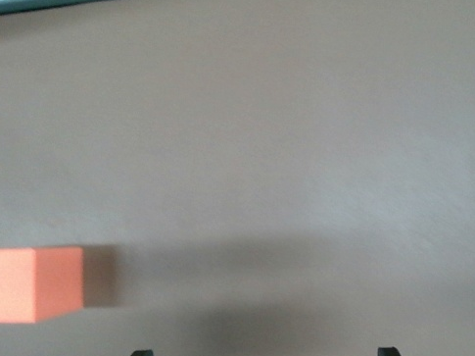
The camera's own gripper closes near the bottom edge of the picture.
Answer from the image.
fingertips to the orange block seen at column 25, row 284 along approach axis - 143 mm
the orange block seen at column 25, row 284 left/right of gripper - left
